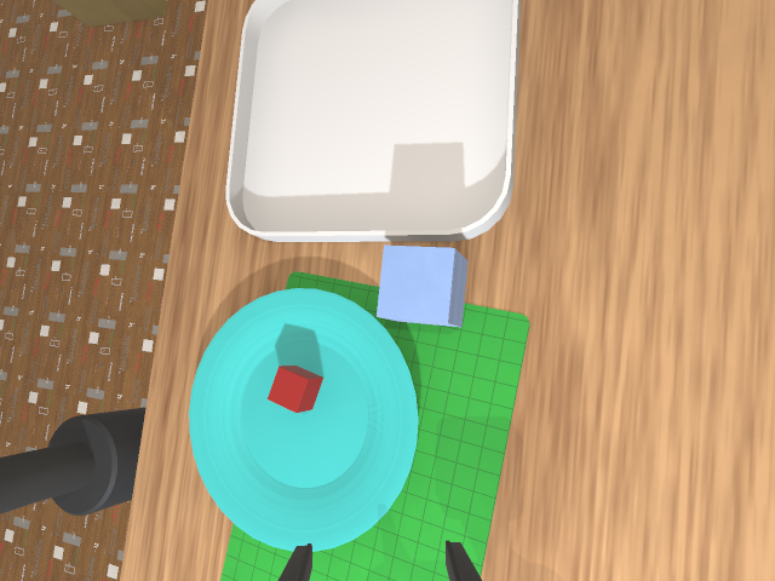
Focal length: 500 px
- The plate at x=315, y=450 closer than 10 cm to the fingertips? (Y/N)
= N
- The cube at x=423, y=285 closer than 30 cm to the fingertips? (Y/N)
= Y
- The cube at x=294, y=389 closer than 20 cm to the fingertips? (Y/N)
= N
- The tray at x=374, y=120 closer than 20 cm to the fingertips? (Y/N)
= N
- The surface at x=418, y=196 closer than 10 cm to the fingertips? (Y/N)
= N
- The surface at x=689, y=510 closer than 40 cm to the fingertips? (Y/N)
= Y
